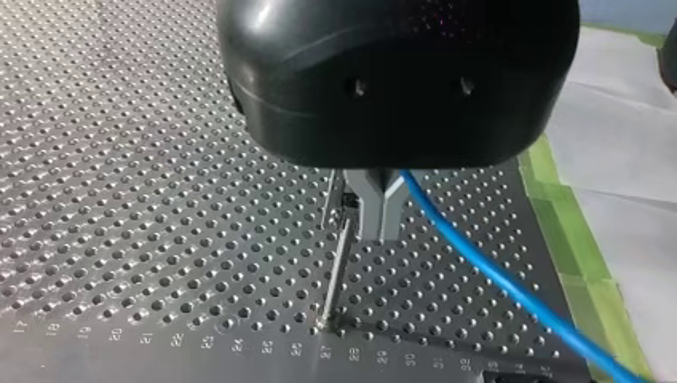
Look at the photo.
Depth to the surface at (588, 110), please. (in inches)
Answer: About 24.8 inches.
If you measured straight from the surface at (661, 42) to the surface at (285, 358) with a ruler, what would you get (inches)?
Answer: About 34.1 inches.
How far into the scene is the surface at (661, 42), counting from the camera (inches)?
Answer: About 32.9 inches.
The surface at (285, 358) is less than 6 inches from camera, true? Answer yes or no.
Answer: No.
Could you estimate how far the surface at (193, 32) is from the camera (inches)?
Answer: About 24.1 inches.
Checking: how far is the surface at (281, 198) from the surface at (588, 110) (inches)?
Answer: About 17.2 inches.
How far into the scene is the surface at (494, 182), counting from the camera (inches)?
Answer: About 19.3 inches.
